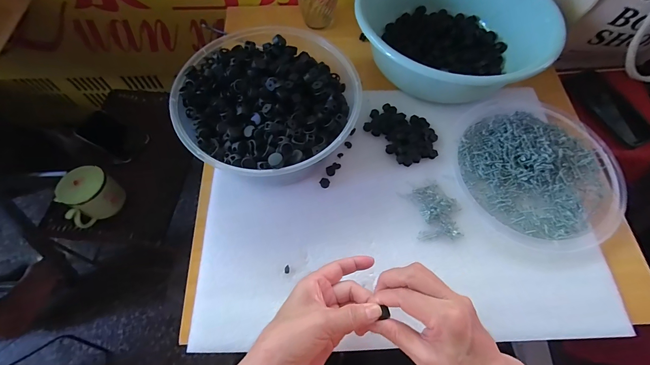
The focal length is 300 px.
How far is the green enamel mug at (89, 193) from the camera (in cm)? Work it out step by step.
Opposite edges: (68, 171), (112, 216)
Actual span ≈ 12.6 cm
Apparent span = √((112 - 68)² + (216 - 171)²) = 63 px
Distance = focal length × actual span / apparent span = 300 × 12.6 / 63 = 60.0 cm
